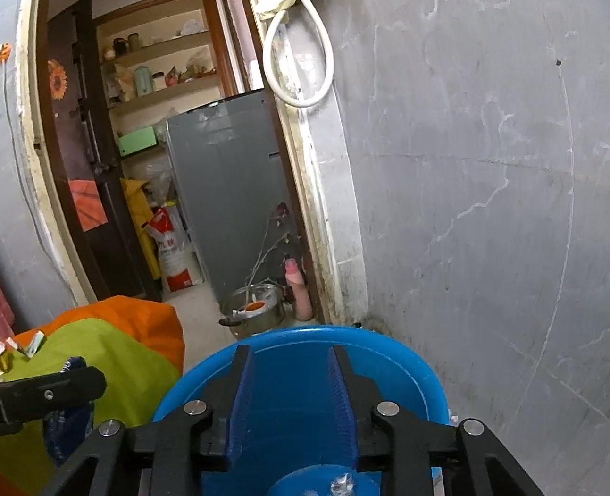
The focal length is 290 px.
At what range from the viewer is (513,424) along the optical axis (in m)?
0.376

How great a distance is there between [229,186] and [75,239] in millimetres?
589

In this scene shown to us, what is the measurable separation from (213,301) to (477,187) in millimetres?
1239

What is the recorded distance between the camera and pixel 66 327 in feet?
0.769

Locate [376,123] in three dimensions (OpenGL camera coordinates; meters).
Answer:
(0.163, 0.282, -0.600)

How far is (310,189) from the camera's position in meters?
0.780

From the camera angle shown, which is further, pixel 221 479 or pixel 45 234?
pixel 45 234

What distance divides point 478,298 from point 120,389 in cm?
55.0

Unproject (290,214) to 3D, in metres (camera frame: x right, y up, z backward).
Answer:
(-0.054, 0.128, -1.116)

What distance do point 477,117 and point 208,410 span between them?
1.555 feet

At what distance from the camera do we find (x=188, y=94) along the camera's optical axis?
5.554 ft

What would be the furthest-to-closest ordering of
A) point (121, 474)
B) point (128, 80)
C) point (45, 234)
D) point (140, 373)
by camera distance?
1. point (128, 80)
2. point (45, 234)
3. point (140, 373)
4. point (121, 474)

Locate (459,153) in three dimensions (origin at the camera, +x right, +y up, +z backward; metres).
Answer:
(0.256, 0.161, -0.416)

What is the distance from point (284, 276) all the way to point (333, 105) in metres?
0.668

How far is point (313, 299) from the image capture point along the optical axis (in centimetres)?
100.6

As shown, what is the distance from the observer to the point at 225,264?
111.1cm

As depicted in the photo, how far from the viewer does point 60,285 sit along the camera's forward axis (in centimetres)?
57.7

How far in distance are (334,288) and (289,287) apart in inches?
8.26

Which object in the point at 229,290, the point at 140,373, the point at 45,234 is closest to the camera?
the point at 140,373

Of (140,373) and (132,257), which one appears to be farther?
(132,257)

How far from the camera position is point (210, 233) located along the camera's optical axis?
1.068 m

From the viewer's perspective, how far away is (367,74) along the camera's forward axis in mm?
555

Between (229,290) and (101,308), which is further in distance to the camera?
(229,290)
